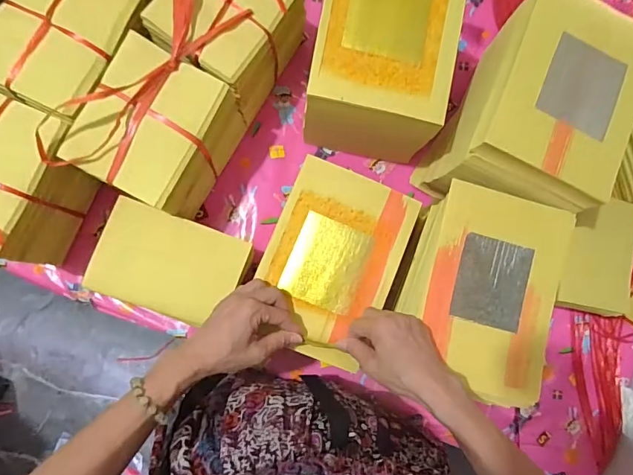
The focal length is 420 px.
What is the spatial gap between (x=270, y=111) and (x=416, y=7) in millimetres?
253

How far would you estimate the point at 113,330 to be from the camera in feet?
4.368

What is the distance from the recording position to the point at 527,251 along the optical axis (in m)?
0.503

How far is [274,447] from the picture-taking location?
393mm

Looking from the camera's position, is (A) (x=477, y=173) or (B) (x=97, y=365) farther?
(B) (x=97, y=365)

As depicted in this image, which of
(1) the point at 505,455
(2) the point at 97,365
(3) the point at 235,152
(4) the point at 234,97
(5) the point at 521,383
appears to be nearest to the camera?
(1) the point at 505,455

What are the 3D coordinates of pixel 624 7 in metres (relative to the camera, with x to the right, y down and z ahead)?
(0.532, -0.395, 0.714)

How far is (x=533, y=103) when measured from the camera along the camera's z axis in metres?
0.471

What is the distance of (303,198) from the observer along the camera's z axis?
53.9 cm

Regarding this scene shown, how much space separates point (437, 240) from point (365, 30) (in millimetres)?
255

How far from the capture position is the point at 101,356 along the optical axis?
131.7 cm

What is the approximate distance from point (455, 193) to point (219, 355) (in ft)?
1.076

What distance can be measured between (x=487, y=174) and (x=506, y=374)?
0.243 m

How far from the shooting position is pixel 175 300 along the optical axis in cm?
56.4

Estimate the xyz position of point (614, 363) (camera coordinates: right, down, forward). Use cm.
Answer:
(46.3, 19.6, 59.9)

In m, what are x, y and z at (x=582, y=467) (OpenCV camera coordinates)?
(0.403, 0.348, 0.576)

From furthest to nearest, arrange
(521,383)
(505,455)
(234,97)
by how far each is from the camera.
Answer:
(234,97), (521,383), (505,455)

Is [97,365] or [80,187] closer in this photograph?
[80,187]

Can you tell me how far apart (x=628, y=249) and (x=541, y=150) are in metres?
0.253

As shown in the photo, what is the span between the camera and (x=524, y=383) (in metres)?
0.476

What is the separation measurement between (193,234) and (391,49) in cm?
33.1

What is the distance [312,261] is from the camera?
53.0 cm

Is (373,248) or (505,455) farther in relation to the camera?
(373,248)
